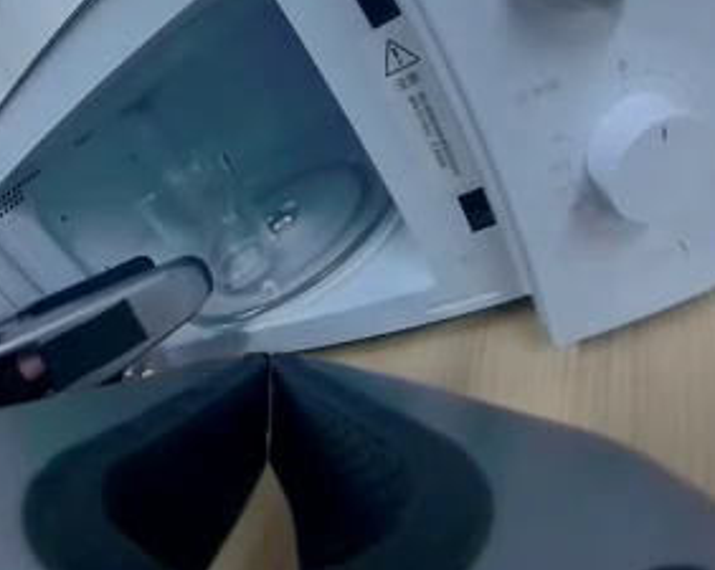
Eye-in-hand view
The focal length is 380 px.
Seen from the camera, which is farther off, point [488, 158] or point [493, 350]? point [493, 350]
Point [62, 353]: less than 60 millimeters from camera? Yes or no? no
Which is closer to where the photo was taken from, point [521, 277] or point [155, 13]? point [155, 13]
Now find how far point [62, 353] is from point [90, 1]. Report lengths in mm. about 151 millimeters
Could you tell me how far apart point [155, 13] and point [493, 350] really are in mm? about 242 millimeters
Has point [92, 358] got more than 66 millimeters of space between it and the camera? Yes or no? yes
